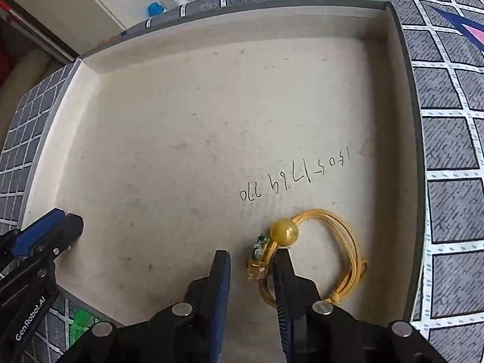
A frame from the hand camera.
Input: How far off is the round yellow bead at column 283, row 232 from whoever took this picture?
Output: 12.2 centimetres
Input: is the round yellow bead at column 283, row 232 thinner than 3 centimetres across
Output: yes
